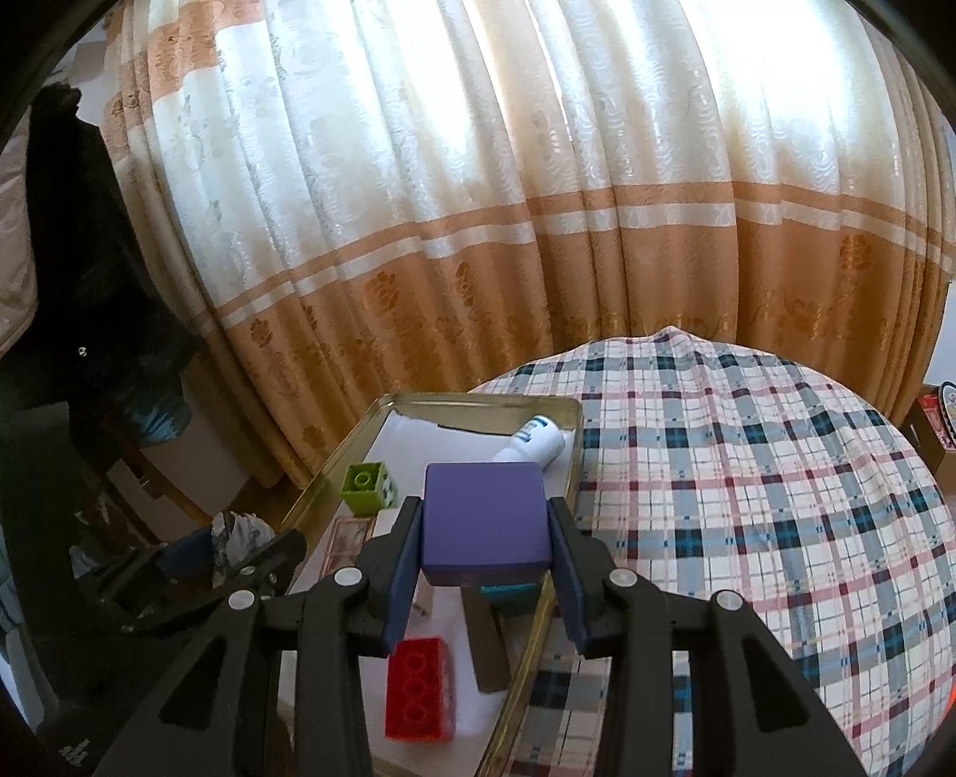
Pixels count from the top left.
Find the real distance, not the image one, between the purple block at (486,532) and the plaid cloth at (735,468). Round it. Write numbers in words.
twenty-five centimetres

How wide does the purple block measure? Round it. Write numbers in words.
four centimetres

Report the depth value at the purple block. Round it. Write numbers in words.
ten centimetres

